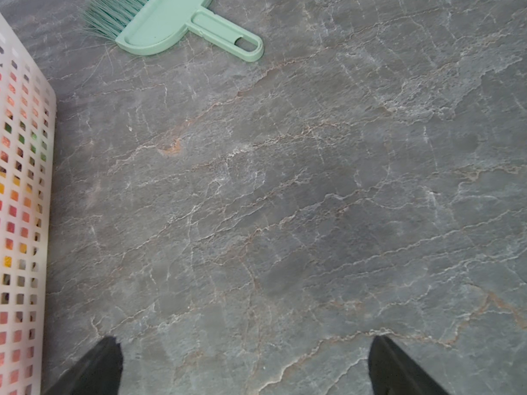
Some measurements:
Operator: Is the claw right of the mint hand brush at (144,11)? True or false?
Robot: True.
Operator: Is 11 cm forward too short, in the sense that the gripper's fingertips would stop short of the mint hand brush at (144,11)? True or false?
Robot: True.
